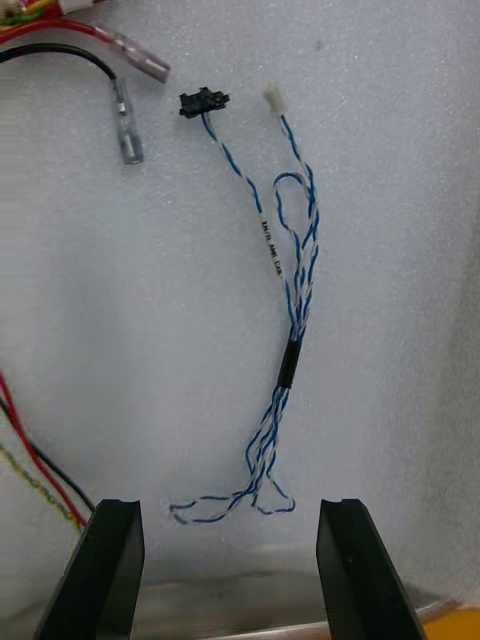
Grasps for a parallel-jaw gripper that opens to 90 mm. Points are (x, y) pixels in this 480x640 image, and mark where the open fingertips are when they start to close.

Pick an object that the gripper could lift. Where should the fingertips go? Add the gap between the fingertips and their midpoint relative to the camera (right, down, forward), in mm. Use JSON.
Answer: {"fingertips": [[184, 51], [215, 152]], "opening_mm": 30, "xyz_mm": [-10, -66, 120]}

